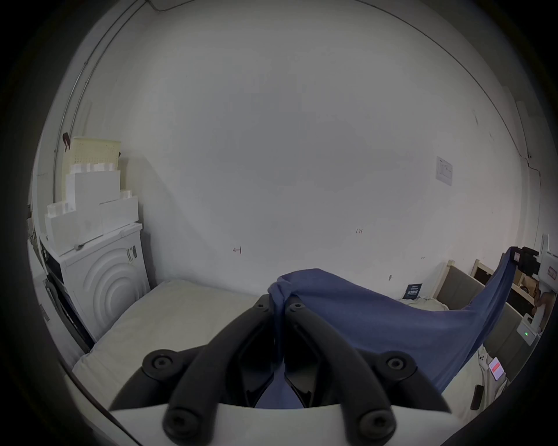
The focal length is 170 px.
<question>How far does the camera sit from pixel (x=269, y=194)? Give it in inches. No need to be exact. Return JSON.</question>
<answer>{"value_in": 31}</answer>
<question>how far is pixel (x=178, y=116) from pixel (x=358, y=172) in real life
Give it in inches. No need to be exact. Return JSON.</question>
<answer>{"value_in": 41}</answer>
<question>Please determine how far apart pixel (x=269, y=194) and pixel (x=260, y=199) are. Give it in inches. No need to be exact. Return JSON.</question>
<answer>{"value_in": 2}</answer>
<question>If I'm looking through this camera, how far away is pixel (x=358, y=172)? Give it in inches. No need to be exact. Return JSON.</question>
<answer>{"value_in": 30}</answer>
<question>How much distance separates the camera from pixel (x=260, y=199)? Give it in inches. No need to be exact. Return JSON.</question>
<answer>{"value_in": 31}</answer>
